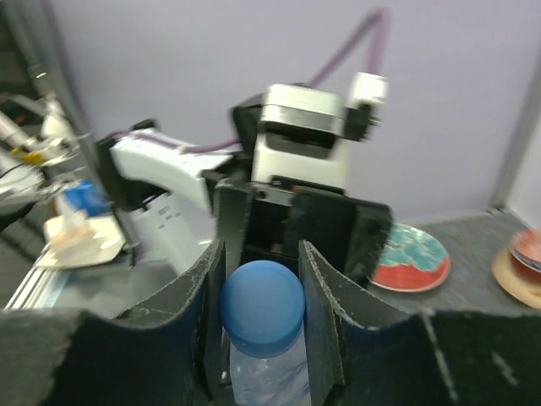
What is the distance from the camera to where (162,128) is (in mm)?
728

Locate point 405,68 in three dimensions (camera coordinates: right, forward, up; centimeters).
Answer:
(29.0, 69.8, 28.8)

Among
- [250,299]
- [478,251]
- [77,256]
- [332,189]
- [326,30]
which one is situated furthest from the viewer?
[77,256]

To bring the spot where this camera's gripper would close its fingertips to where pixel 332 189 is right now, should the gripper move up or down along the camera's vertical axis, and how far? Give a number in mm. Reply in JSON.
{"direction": "up", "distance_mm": 30}

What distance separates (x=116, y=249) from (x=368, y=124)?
84.0 cm

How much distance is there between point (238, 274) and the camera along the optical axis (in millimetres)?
122

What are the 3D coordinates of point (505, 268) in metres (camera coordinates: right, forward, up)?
(0.506, 0.700, -0.139)

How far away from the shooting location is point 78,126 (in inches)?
26.45

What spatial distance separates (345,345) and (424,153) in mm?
864

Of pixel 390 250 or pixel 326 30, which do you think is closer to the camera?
pixel 326 30

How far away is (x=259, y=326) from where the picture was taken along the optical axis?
111mm

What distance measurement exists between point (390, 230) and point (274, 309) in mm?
99

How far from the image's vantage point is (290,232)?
8.10 inches

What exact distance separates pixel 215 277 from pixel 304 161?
0.110 meters

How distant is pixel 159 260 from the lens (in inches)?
34.26

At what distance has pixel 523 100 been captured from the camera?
76.2cm

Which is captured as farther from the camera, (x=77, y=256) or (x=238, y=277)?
(x=77, y=256)

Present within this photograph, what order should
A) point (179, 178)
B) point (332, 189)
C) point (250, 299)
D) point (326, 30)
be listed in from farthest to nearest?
point (326, 30), point (179, 178), point (332, 189), point (250, 299)

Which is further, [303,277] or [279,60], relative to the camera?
[279,60]

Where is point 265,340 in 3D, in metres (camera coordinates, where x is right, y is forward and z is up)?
(-0.001, 0.109, -0.045)

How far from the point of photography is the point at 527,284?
670mm

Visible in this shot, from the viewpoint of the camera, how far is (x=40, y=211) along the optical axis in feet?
4.573

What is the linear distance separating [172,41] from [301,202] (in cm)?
57.1

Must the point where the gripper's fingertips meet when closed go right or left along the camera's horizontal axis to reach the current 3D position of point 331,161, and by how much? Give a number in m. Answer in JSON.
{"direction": "right", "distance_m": 0.039}

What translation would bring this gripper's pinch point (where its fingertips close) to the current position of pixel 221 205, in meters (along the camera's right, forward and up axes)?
(-0.026, 0.045, 0.020)

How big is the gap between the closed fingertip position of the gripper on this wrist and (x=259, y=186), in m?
0.063

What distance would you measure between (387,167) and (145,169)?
0.624m
